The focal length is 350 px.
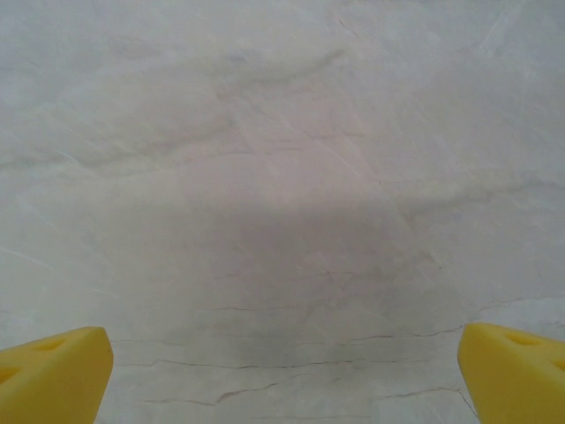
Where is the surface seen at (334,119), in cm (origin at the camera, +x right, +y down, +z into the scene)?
(3.5, -5.8, 21.6)

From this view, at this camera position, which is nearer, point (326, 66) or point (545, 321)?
point (545, 321)

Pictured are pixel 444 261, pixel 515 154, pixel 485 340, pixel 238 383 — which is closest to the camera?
pixel 485 340

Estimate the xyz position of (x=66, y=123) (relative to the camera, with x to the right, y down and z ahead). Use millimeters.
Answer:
(-129, -55, 209)

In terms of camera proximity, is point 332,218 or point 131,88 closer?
point 332,218

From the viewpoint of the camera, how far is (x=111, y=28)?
0.240 m

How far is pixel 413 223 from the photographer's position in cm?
19.1

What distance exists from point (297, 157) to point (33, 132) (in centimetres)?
15.9

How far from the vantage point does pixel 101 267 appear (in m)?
0.177

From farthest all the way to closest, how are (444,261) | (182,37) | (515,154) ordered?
(182,37) > (515,154) > (444,261)

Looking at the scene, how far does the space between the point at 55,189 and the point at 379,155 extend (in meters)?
0.187

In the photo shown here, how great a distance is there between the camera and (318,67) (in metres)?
0.231

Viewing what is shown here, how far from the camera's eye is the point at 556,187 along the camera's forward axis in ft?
0.663

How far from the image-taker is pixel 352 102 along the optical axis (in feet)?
0.726

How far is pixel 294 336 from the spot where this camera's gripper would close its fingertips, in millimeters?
78

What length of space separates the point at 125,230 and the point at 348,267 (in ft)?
0.391

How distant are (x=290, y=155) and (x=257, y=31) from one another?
10.3cm

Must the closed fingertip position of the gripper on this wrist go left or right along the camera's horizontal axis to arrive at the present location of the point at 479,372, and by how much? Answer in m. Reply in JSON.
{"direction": "right", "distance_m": 0.048}

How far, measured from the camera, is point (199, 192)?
0.637ft

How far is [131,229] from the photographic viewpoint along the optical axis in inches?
7.27

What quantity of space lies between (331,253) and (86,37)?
22.0 cm

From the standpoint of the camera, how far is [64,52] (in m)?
0.230

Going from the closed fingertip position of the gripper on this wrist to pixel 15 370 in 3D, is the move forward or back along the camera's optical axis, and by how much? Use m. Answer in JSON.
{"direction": "back", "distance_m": 0.022}

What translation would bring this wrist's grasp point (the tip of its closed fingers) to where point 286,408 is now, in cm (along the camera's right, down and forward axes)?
(0.2, 5.3, 6.2)

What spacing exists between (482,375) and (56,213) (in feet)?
0.665

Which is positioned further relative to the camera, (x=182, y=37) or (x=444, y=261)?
(x=182, y=37)

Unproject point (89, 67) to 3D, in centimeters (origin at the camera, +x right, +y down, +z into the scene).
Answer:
(-12.4, -9.6, 22.6)
